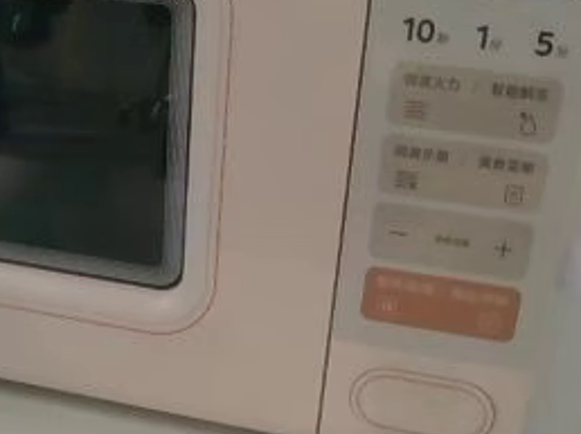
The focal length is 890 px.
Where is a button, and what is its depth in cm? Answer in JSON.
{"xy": [399, 401], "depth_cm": 35.9}
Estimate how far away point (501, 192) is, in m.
0.319
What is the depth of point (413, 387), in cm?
35.6
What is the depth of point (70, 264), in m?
0.383
